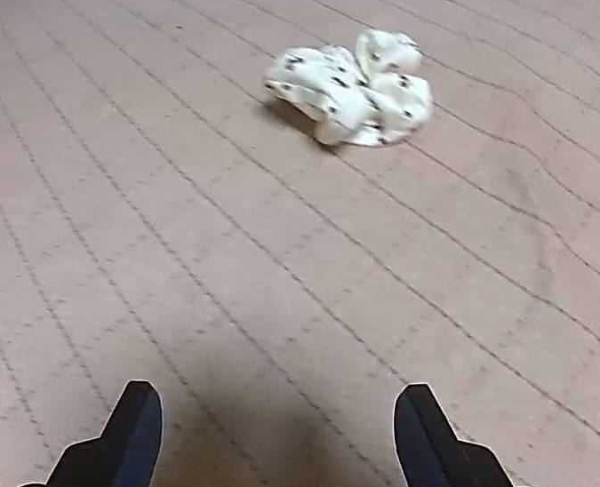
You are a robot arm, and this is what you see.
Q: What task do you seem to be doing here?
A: I seem to be reaching with an open gripper to pick up a small piece of fabric.
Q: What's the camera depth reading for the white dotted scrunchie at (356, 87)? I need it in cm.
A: Looks like 27.0 cm.
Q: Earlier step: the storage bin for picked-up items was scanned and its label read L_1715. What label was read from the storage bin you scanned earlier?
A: L_1715
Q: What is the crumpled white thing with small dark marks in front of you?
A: A bunched-up cloth, possibly a scrunchie
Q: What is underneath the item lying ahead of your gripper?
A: A pinkish-beige surface with stitched-looking lines
